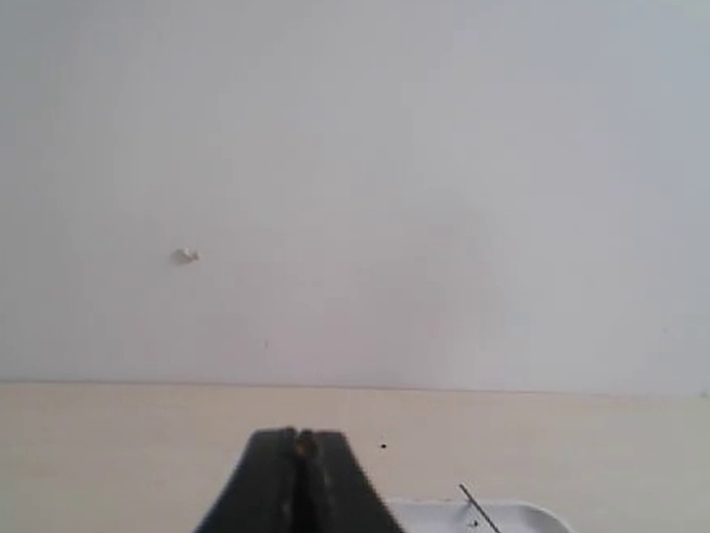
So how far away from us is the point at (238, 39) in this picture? about 63 centimetres
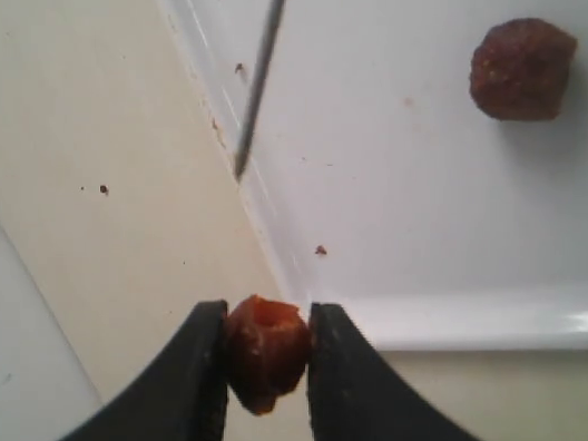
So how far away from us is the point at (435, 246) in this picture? about 20 centimetres
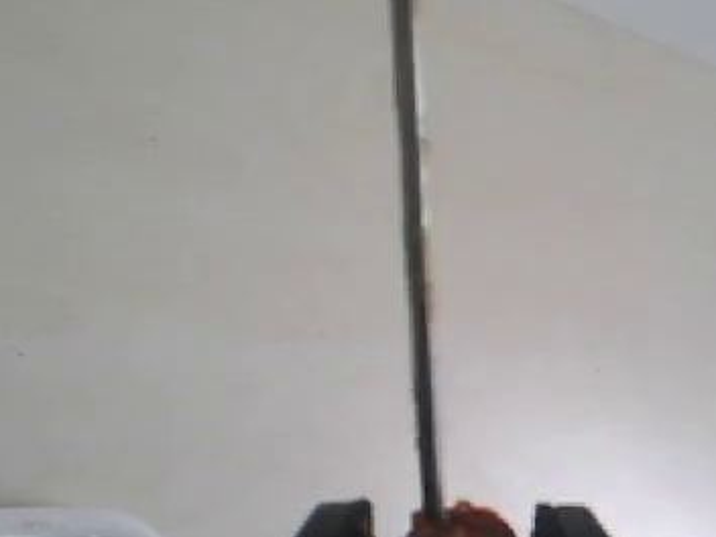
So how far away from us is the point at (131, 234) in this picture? about 30 centimetres
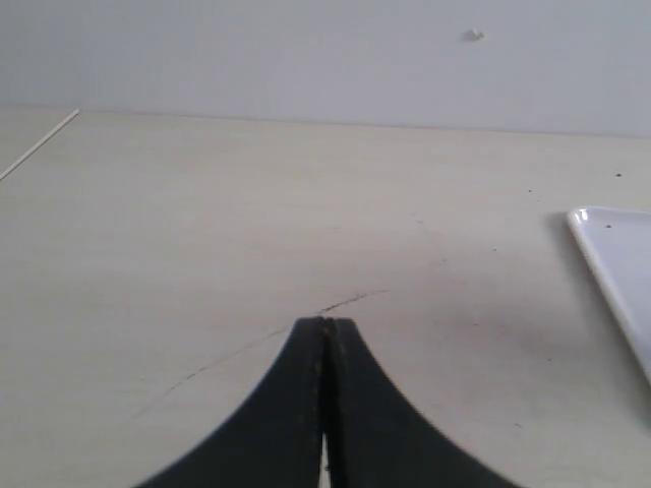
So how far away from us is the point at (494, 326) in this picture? about 38 centimetres
